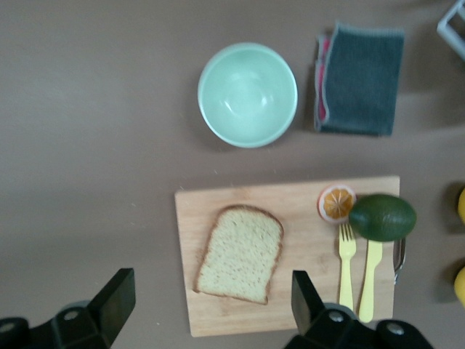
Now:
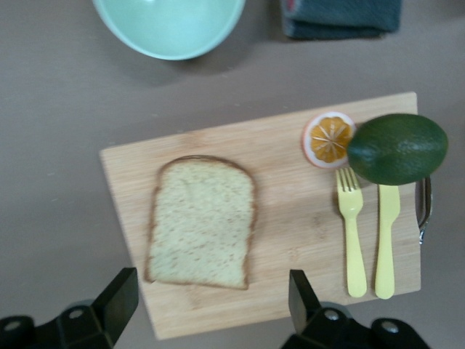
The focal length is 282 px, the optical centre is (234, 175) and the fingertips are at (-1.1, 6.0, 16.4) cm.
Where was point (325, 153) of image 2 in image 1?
[333, 212]
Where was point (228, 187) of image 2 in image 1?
[264, 230]
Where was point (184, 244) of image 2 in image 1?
[226, 267]
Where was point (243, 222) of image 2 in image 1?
[270, 255]
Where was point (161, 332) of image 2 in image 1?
[195, 331]
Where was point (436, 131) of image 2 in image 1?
[408, 210]
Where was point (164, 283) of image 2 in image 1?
[207, 294]
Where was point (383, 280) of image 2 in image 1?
[365, 307]
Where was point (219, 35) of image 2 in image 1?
[274, 135]
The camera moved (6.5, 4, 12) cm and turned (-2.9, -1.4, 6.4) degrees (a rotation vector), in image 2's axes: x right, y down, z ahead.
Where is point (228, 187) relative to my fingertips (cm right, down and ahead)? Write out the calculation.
Same point in image 1: (264, 230)
Lens distortion: small
Corrected for the turn = (264, 230) rotated by (2.9, 1.4, -6.4) degrees = (276, 211)
Parallax in x = 276 - 228 = 48 px
Pixels from centre = 276 - 234 = 42 px
Depth = (focal length * move right - pixels from centre * move ahead) / parallax = (282 * 6.5 - 42 * 12) / 48 = (1833 - 504) / 48 = 1329 / 48 = 27.7 cm
Right of the camera = (x - centre x) * depth / focal length = (228 - 234) * 27.7 / 282 = -0.6 cm
Down from the camera = (y - centre y) * depth / focal length = (187 - 175) * 27.7 / 282 = 1.2 cm
Offset = (right, down, depth) - fingertips = (-0.6, 1.2, 27.7) - (-1.1, 6.0, 16.4) = (0.5, -4.8, 11.3) cm
Between the fingers? no
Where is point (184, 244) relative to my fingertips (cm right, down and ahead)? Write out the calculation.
Same point in image 1: (226, 267)
Lens distortion: small
Corrected for the turn = (226, 267) rotated by (2.9, 1.4, -6.4) degrees = (242, 251)
Parallax in x = 242 - 184 = 58 px
Pixels from centre = 242 - 234 = 8 px
Depth = (focal length * move right - pixels from centre * move ahead) / parallax = (282 * 6.5 - 8 * 12) / 58 = (1833 - 96) / 58 = 1737 / 58 = 29.9 cm
Right of the camera = (x - centre x) * depth / focal length = (184 - 234) * 29.9 / 282 = -5.3 cm
Down from the camera = (y - centre y) * depth / focal length = (244 - 175) * 29.9 / 282 = 7.3 cm
Offset = (right, down, depth) - fingertips = (-5.3, 7.3, 29.9) - (-1.1, 6.0, 16.4) = (-4.2, 1.3, 13.5) cm
Between the fingers? no
